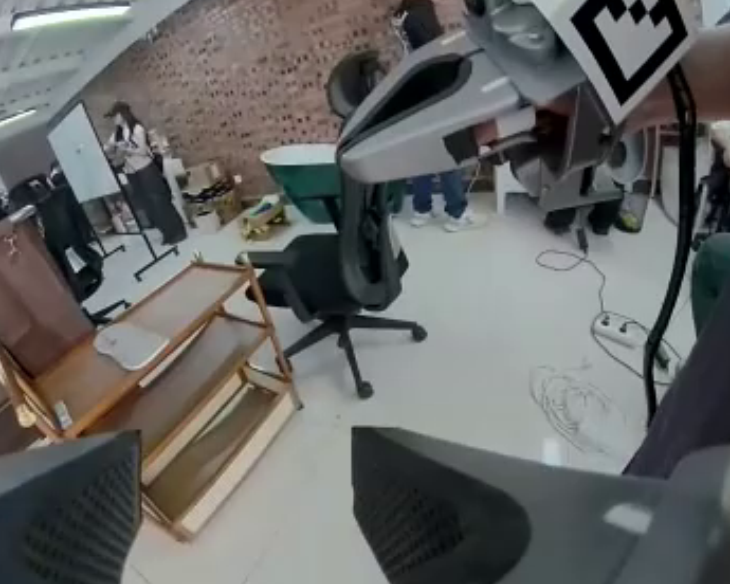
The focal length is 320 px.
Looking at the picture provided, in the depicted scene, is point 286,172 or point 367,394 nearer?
point 367,394

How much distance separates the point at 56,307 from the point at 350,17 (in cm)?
290.6

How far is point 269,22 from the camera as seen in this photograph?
228.4cm

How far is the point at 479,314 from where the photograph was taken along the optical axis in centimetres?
158.0

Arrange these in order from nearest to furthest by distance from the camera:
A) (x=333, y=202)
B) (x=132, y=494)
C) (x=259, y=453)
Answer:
(x=132, y=494) → (x=259, y=453) → (x=333, y=202)

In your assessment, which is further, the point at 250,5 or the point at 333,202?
the point at 250,5

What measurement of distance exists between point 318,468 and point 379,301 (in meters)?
0.605

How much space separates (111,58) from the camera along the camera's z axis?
105.08 inches

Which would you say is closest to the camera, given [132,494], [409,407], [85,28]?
[132,494]

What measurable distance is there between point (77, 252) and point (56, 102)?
4931mm

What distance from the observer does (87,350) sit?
2.077 ft

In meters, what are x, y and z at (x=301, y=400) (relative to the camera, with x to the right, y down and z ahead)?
(-0.239, 0.444, 1.248)

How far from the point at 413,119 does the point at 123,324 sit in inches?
35.17

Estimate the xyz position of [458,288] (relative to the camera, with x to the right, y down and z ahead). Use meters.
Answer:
(0.487, -0.015, 1.743)

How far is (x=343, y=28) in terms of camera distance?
224.8 cm

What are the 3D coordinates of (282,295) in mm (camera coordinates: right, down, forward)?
(-273, 12, 1053)

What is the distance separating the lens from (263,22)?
229.0 cm

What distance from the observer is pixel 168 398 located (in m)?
0.772

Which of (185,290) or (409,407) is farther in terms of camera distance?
(409,407)

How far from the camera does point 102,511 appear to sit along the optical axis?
48 mm

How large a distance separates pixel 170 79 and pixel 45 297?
3.596 m

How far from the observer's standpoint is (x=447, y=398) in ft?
4.050

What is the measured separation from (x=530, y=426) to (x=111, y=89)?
5446 millimetres
